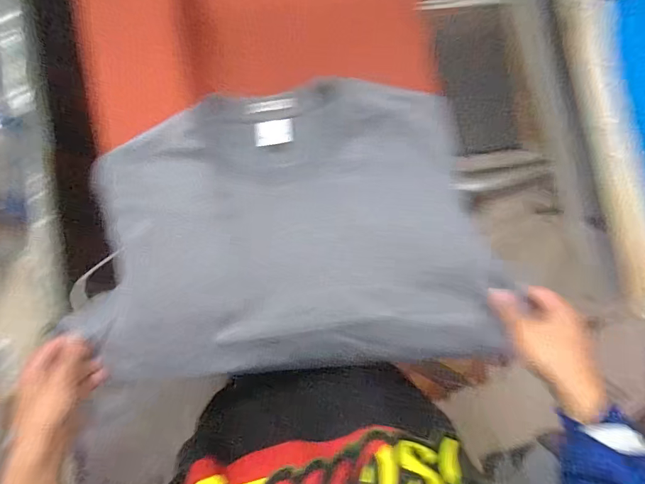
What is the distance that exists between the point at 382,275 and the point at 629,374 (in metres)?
1.404

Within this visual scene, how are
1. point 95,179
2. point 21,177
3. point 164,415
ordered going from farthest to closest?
1. point 164,415
2. point 21,177
3. point 95,179

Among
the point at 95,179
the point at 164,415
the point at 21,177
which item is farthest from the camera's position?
the point at 164,415

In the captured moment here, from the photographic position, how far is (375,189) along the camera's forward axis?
479mm

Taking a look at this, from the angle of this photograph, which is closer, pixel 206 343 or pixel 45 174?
pixel 206 343

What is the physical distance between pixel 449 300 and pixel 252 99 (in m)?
0.326

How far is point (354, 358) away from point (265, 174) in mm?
247

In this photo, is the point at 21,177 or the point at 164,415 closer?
the point at 21,177

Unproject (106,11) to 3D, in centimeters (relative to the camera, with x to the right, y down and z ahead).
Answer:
(-25.4, -27.1, 44.4)

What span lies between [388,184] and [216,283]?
9.28 inches

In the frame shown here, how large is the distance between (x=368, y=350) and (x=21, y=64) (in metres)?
0.693

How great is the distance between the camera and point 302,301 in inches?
18.79

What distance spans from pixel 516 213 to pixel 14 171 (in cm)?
123.6

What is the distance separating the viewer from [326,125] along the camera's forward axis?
0.459 metres

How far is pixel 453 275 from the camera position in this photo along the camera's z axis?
1.542ft

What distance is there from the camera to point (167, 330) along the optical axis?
0.455 metres

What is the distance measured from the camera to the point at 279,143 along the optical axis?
45.6 centimetres

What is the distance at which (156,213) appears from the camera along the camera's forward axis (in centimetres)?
44.0

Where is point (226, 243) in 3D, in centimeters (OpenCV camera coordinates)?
(-11.2, 0.2, 45.0)

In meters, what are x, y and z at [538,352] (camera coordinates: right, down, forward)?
(0.220, 0.113, 0.423)

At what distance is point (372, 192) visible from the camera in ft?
1.573

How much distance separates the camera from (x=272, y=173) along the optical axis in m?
0.456

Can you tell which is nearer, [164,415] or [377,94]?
[377,94]
